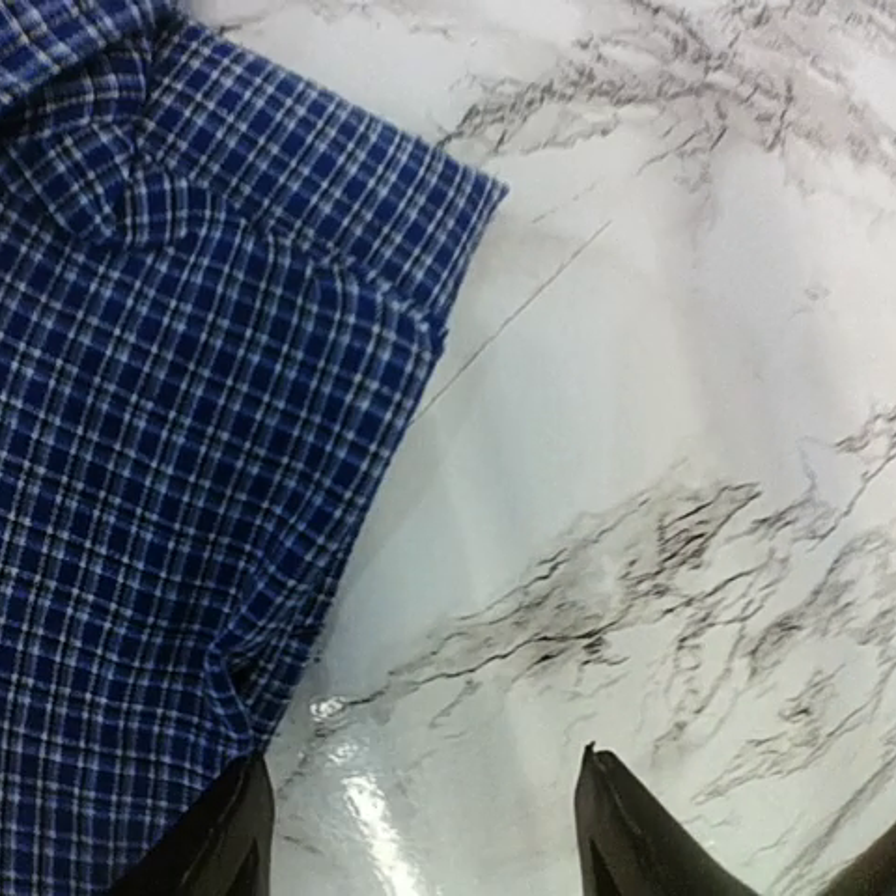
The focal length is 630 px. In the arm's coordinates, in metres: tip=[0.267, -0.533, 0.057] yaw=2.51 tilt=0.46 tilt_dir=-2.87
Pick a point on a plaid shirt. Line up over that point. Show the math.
Plaid shirt: pixel (135, 280)
Spot straight below the gripper: (370, 692)
Gap right in the image ≈ -0.045 m
Gap up in the image ≈ 0.087 m
Image right, in the arm's axes = (cos(yaw), sin(yaw)) = (cos(2.51), sin(2.51)) = (-0.807, 0.590)
Image up, in the arm's axes = (-sin(yaw), cos(yaw)) = (-0.590, -0.807)
Move = gap right × image right + gap up × image up = -0.045 × (-0.807, 0.590) + 0.087 × (-0.590, -0.807) = (-0.015, -0.097) m
Target = tip + move = (0.267, -0.533) + (-0.015, -0.097) = (0.252, -0.630) m
Length of the move = √((-0.015)² + (-0.097)²) = 0.098 m
Lined up before moving (within 0.02 m)? 0.098 ≥ 0.02, so no
